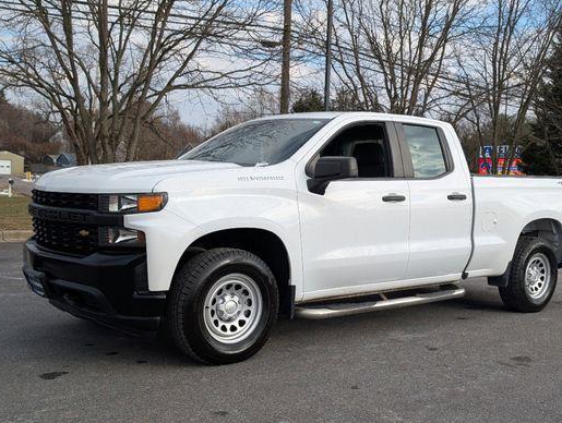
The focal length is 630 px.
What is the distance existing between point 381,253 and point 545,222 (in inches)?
105

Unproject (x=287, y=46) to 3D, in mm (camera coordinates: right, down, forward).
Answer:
(188, -4609, 17569)

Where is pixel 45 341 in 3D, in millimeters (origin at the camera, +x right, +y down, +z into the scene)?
(-1893, 1049, 5091)

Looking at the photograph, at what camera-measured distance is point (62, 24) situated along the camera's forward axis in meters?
16.1

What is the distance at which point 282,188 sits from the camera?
468cm

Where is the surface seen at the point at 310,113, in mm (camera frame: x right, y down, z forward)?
(273, -901, 5789)

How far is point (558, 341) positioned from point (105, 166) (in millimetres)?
4152

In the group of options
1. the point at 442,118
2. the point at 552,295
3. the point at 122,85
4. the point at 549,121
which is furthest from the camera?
the point at 549,121

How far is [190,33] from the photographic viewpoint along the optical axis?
654 inches

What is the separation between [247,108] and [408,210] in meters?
14.3

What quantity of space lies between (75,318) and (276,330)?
6.12 feet

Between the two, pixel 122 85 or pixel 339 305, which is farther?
pixel 122 85

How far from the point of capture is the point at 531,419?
3.64m

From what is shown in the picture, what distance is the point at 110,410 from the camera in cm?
366

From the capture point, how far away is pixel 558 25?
19.2 meters

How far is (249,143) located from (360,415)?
8.77ft

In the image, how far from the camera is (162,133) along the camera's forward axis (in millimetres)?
22243

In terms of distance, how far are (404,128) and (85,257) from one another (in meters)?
3.03

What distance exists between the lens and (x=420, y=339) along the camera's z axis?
5.42 meters

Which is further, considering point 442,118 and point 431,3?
point 442,118

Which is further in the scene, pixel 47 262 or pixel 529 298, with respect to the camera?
pixel 529 298

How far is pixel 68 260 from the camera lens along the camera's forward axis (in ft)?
14.3

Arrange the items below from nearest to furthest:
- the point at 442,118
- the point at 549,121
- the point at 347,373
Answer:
the point at 347,373 → the point at 442,118 → the point at 549,121
